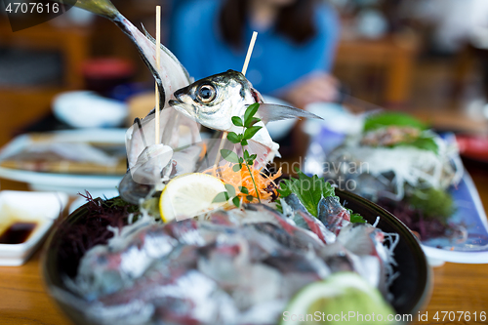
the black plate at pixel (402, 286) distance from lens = 292 millimetres
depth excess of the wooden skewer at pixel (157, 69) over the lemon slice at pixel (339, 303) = 99 millimetres
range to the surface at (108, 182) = 517 millimetres
